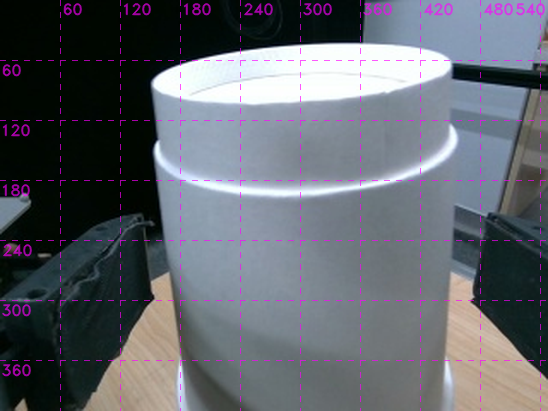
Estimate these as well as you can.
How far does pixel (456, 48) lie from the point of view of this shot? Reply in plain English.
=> Maybe 1.29 m.
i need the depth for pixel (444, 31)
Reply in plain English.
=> 1.30 m.
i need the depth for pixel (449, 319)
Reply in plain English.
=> Its depth is about 0.44 m.
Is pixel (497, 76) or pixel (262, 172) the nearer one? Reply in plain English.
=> Pixel (262, 172), by the look of it.
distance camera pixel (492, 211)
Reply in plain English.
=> 1.42 m.
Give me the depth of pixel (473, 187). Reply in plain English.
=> About 1.44 m from the camera.
